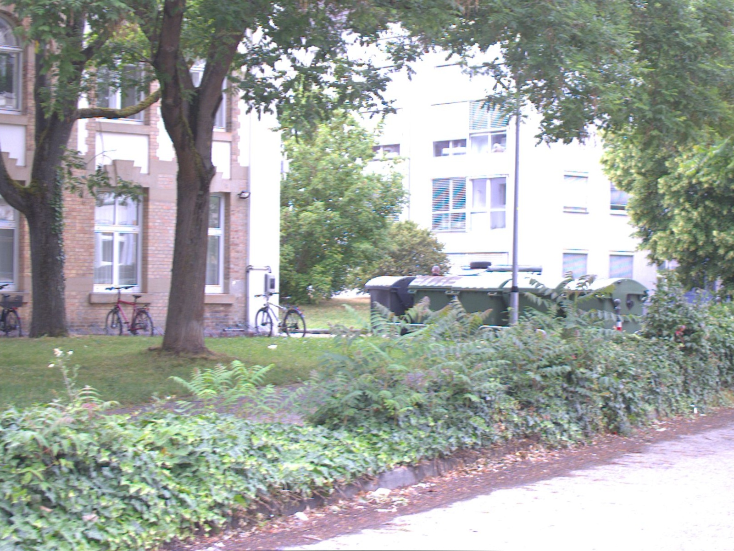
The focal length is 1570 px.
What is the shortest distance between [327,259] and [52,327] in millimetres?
27441

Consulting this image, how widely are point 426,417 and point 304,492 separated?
95.5 inches

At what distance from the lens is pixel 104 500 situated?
730 cm

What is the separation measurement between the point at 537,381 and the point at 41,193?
50.7 ft

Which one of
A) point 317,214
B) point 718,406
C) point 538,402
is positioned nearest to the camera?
point 538,402

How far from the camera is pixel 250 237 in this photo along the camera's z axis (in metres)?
35.6

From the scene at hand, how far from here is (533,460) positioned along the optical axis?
11.9 meters

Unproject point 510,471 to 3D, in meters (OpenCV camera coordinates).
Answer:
(1.05, 1.42, 11.47)

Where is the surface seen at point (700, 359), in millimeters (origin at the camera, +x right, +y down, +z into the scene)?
(3692, 929, 17463)

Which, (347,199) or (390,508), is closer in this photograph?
(390,508)

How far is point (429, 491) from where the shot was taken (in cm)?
1025

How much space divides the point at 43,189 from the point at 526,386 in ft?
50.7

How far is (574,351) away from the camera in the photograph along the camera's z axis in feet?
44.8

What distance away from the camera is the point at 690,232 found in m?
44.9

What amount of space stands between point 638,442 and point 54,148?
15.3m

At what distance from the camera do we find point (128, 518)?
727 centimetres

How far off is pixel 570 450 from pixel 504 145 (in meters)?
51.4

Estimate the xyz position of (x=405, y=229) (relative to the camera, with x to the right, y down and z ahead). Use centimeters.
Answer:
(150, -174, 6073)

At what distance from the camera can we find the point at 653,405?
15.3 m

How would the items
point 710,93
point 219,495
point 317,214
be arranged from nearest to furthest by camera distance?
point 219,495, point 710,93, point 317,214

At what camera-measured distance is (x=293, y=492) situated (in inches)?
342

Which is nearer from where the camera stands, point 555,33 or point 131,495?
point 131,495

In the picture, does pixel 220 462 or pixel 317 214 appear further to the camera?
pixel 317 214
